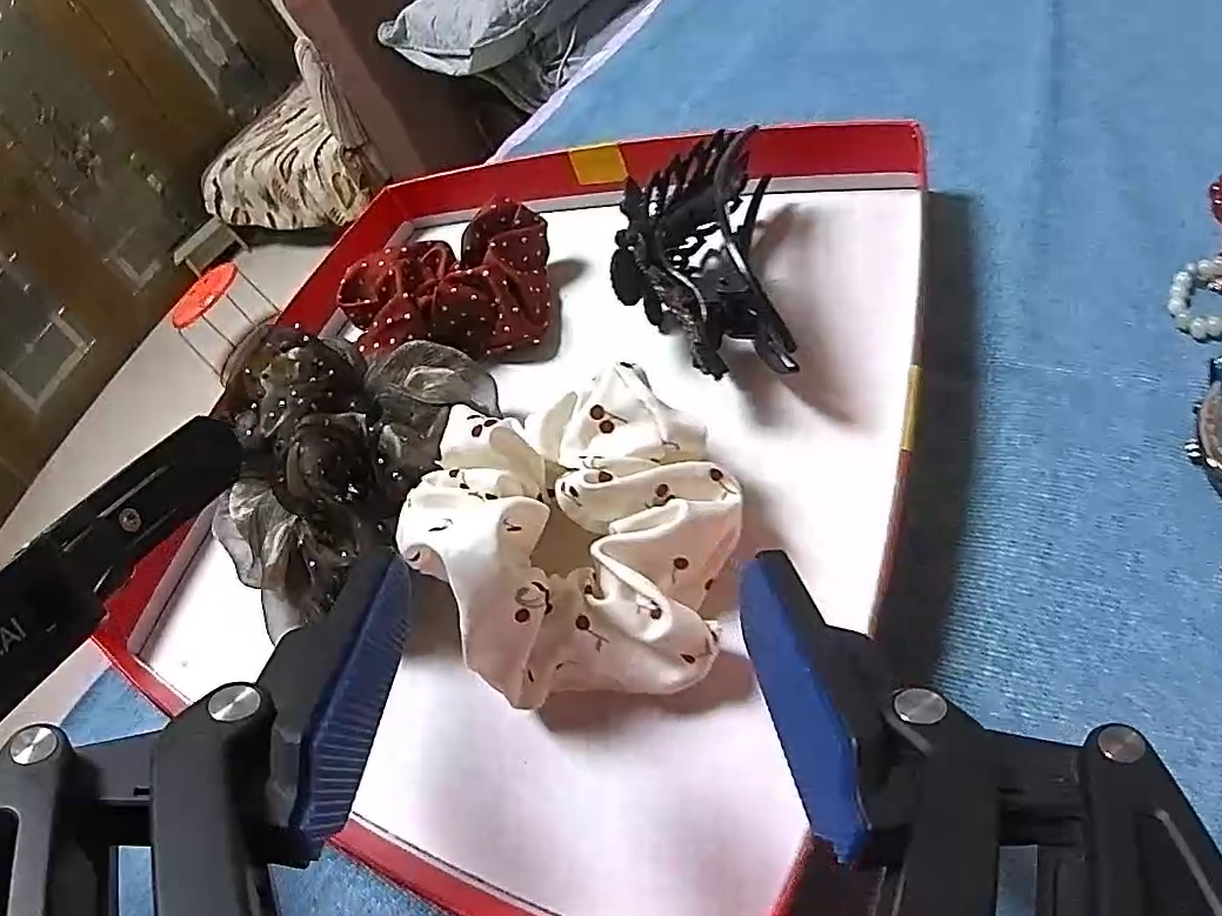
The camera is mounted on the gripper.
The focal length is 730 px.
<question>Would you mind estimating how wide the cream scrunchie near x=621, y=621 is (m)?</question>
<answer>0.067</answer>
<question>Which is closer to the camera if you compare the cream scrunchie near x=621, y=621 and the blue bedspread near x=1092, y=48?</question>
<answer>cream scrunchie</answer>
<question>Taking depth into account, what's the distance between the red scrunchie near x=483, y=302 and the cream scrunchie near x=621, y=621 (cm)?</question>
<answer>13.2</answer>
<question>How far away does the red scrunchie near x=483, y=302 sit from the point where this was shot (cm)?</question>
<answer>24.9</answer>
